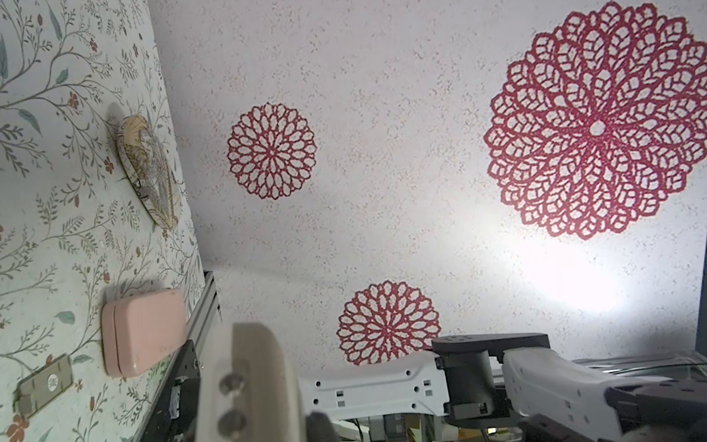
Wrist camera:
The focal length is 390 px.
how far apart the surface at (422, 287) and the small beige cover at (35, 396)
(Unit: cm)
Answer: Around 70.0cm, point to point.
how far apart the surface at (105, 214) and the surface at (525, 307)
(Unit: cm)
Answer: Around 80.5cm, point to point.
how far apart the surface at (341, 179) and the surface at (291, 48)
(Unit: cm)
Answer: Around 24.1cm, point to point.
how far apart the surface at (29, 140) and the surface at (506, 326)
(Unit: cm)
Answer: Around 87.8cm, point to point.
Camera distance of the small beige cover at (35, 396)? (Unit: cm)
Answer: It's 23.3cm away.
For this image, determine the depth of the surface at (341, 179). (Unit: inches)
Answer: Looks like 29.7in.
